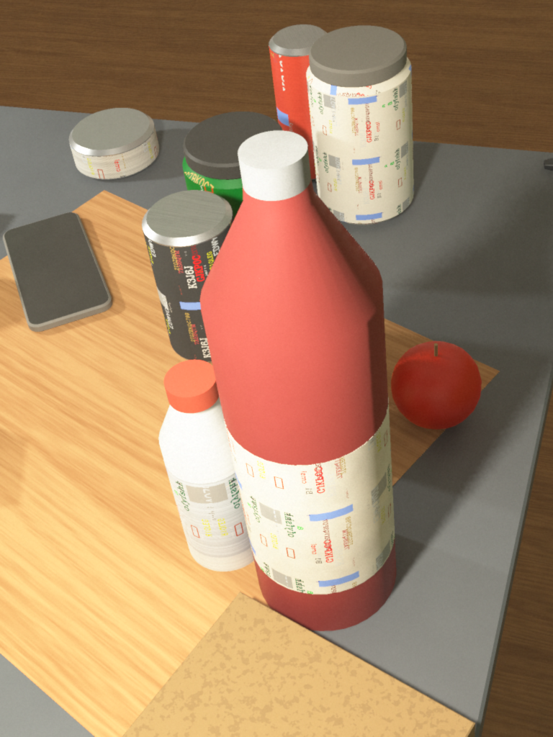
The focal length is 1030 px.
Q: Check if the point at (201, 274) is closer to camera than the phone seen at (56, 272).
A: yep
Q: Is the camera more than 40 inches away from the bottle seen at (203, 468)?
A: nope
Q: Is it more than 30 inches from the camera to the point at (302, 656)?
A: nope
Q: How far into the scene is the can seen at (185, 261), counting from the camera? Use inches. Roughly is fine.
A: approx. 29 inches
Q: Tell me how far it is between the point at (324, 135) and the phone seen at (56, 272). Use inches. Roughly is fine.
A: approx. 10 inches
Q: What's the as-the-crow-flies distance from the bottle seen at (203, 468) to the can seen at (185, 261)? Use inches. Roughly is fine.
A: approx. 8 inches
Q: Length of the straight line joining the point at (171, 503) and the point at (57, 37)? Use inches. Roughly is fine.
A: approx. 99 inches
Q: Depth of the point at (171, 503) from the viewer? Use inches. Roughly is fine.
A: approx. 28 inches
